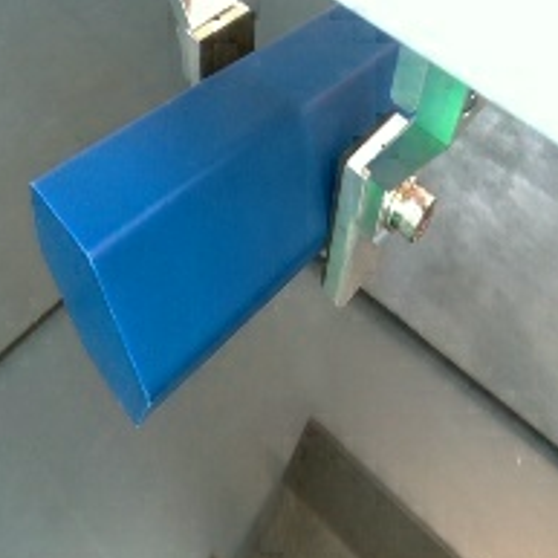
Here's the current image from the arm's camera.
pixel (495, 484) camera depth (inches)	13.2
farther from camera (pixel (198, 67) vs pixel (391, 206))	pixel (198, 67)
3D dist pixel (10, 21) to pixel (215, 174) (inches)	12.7
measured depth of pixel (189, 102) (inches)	4.7
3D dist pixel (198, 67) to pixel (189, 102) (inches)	1.2
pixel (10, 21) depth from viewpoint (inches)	13.1
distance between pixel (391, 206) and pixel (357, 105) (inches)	1.3
